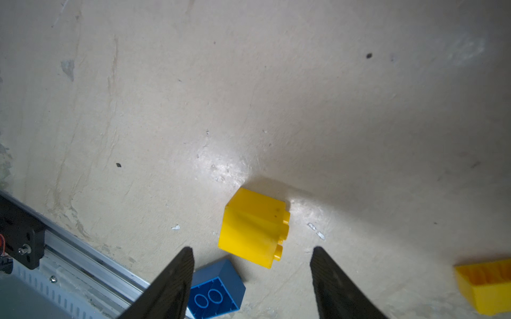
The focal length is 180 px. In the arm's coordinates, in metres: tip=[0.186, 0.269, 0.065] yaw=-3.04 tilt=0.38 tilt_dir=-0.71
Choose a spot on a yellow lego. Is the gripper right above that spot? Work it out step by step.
Yellow lego: at (254, 230)
Spot straight below the gripper: (261, 229)
Error right in the picture ≈ -0.004 m
Error up in the picture ≈ -0.002 m
Picture right, in the arm's axes = (cos(yaw), sin(yaw)) = (cos(-3.04), sin(-3.04)) = (-0.995, -0.101)
Picture up, in the arm's axes = (-sin(yaw), cos(yaw)) = (0.101, -0.995)
Move = error right * picture right + error up * picture up = -0.004 * (-0.995, -0.101) + (-0.002) * (0.101, -0.995) = (0.004, 0.002) m
New position = tip + move = (0.186, 0.269) + (0.004, 0.002) = (0.190, 0.271) m
Distance to move = sqrt(0.004^2 + 0.002^2) = 0.004 m
Lined up (within 0.02 m)? 0.004 < 0.02, so yes
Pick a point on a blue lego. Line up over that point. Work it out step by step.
Blue lego: at (217, 291)
Spot straight below the gripper: (261, 229)
Error right in the picture ≈ -0.040 m
Error up in the picture ≈ -0.068 m
Picture right, in the arm's axes = (cos(yaw), sin(yaw)) = (cos(-3.04), sin(-3.04)) = (-0.995, -0.101)
Picture up, in the arm's axes = (-sin(yaw), cos(yaw)) = (0.101, -0.995)
Move = error right * picture right + error up * picture up = -0.040 * (-0.995, -0.101) + (-0.068) * (0.101, -0.995) = (0.033, 0.072) m
New position = tip + move = (0.186, 0.269) + (0.033, 0.072) = (0.219, 0.341) m
Distance to move = sqrt(0.033^2 + 0.072^2) = 0.079 m
Already lined up (within 0.02 m)? 0.079 >= 0.02, so no
